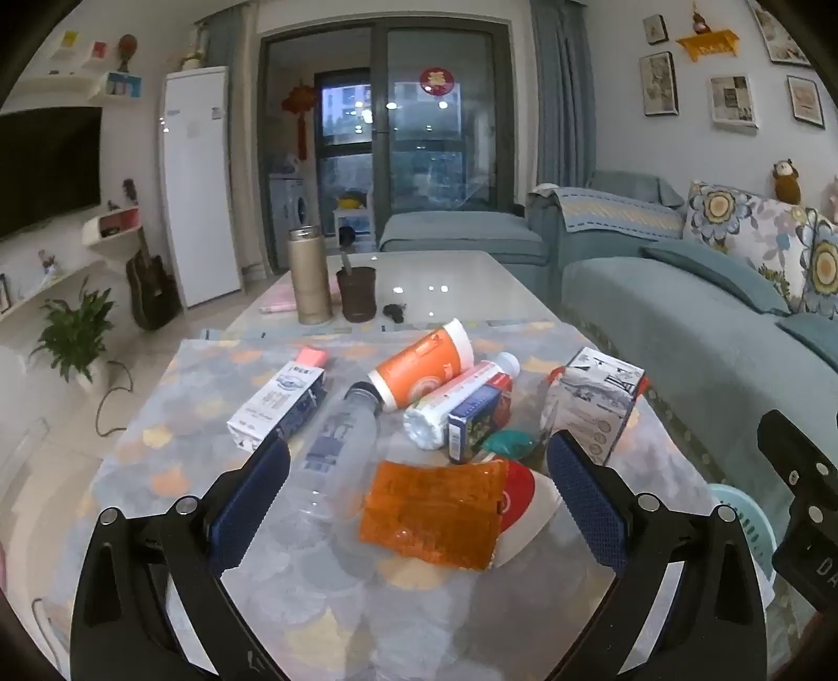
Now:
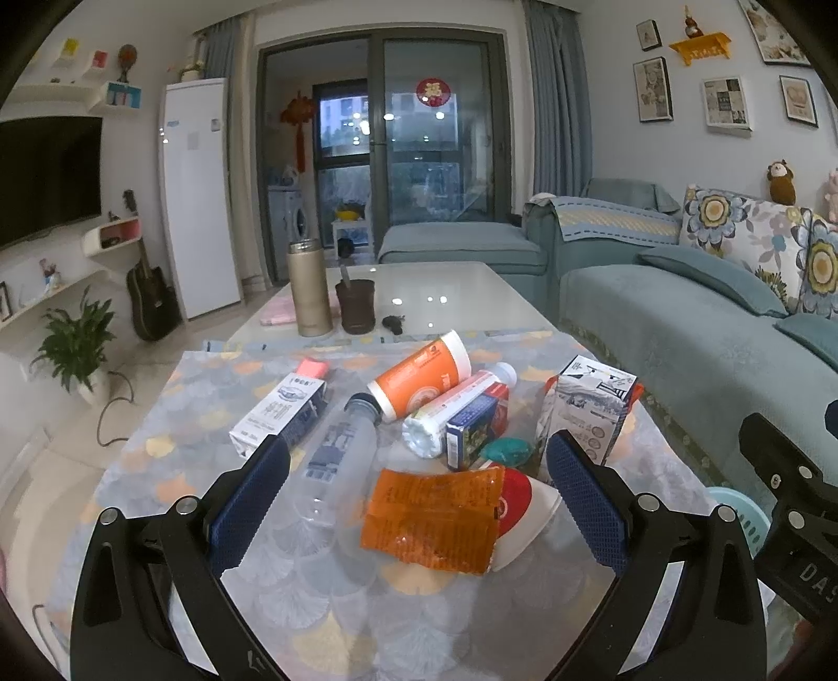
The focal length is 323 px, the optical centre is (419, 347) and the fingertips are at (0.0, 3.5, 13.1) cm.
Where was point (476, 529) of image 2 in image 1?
[477, 524]
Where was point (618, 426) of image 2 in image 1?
[625, 420]
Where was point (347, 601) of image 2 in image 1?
[344, 596]
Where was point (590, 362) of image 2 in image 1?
[597, 354]
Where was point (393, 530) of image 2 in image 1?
[392, 524]
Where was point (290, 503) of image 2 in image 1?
[288, 496]
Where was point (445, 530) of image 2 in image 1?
[446, 525]
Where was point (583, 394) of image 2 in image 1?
[590, 387]
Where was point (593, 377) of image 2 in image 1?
[600, 370]
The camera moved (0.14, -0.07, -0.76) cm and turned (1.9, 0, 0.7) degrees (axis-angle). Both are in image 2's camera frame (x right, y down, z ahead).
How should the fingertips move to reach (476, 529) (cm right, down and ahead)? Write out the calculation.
Match in image 1: (477, 524)
Lens distortion: too large to triangulate
Depth ≈ 20.6 cm
Right of the camera ≈ 4.1 cm
Down from the camera ≈ 13.3 cm
Offset = (right, down, depth) - fingertips = (4.1, 13.3, 20.6) - (0.0, 3.5, 13.1) = (4.1, 9.8, 7.5) cm
Would closing now pinch that exact spot? no
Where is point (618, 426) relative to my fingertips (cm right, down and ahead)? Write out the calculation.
Match in image 1: (625, 420)
Lens distortion: significant, but it mostly cancels in the depth
Without the rotation = (625, 420) rotated by (-1.9, 0, -0.7) degrees = (628, 429)
Shift in x = 628 - 618 = 10 px
Pixels from centre = 628 - 419 = 209 px
Depth = (focal length × move right - pixels from centre × move ahead) / shift = (323 × 0.14 - 209 × (-0.76)) / 10 = (45.22 - (-158.84)) / 10 = 204.06 / 10 = 20.4 cm
Right of the camera ≈ 15.0 cm
Down from the camera ≈ 5.9 cm
Offset = (right, down, depth) - fingertips = (15.0, 5.9, 20.4) - (0.0, 3.5, 13.1) = (15.0, 2.4, 7.3) cm
Would closing now pinch that exact spot? no
